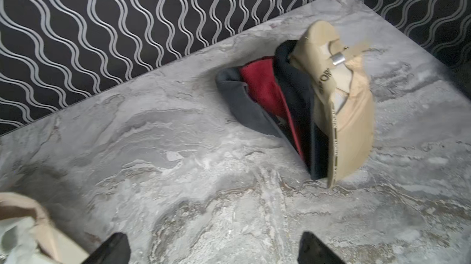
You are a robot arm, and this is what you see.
Determine whether the metal buckle located at x=338, y=59 must be displaced right or left in the image frame to align with the gripper.
[A] right [B] left
Answer: [B]
Hey, if I nudge the gripper 19 cm forward, are the fingertips going to end up past the metal buckle located at x=338, y=59?
[A] No [B] Yes
Answer: [A]
